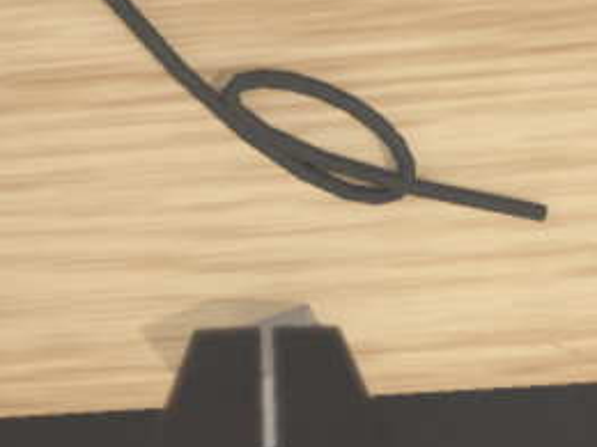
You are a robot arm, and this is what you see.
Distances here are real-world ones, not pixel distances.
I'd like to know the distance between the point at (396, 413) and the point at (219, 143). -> 13.3 centimetres.
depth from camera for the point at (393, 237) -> 30.8 centimetres.
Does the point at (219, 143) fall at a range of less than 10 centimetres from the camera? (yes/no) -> No.
